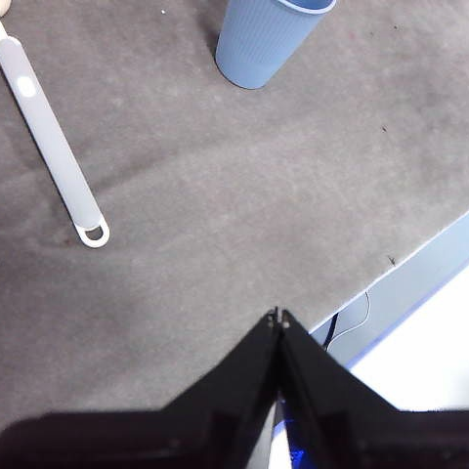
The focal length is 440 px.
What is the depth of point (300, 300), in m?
0.362
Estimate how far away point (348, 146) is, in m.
0.462
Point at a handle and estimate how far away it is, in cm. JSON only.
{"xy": [87, 217], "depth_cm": 30.3}
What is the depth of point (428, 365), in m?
0.406
